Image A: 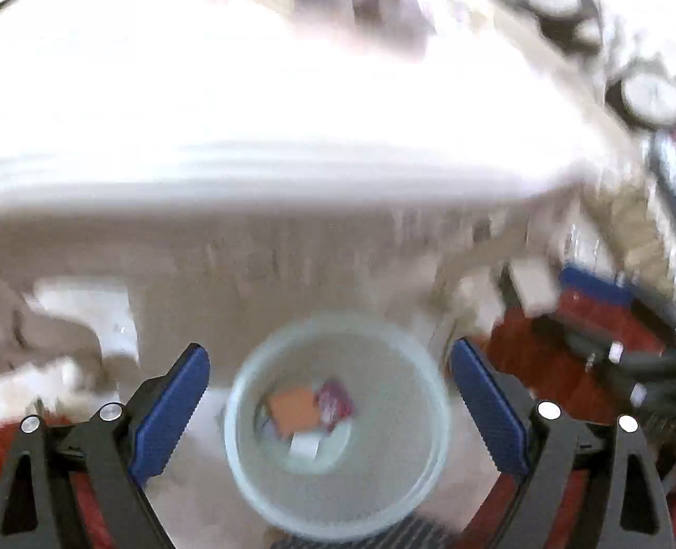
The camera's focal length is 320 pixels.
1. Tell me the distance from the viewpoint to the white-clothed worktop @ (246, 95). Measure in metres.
0.109m
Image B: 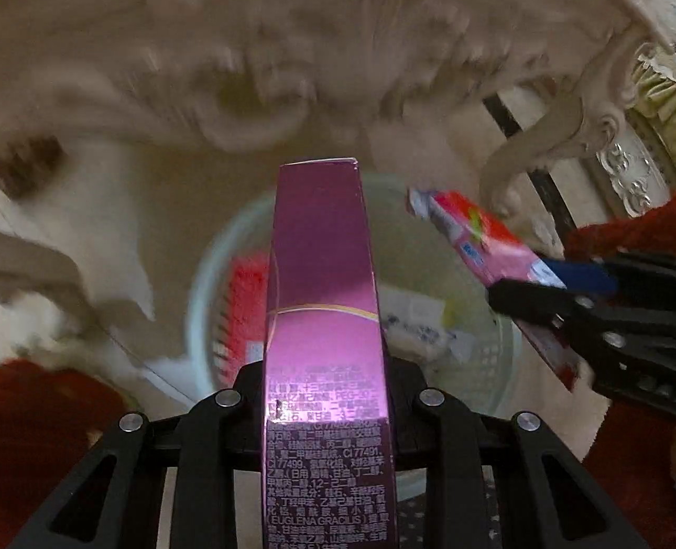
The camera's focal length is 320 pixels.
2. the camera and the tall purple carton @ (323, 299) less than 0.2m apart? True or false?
true
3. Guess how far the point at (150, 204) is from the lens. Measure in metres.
0.441m
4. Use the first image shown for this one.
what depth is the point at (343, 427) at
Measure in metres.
0.508m
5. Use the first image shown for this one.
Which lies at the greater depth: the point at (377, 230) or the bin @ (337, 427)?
the bin @ (337, 427)
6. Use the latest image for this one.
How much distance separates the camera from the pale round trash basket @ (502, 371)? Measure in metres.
0.232m
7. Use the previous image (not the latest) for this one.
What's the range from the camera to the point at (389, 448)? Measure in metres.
0.389m
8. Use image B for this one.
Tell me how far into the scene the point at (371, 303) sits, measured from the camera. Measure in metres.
0.082m
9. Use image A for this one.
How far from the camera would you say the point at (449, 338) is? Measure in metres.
0.652m
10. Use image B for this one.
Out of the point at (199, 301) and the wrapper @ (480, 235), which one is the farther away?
the point at (199, 301)
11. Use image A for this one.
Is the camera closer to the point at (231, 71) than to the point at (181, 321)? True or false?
true
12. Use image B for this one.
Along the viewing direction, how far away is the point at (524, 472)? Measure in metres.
0.052m
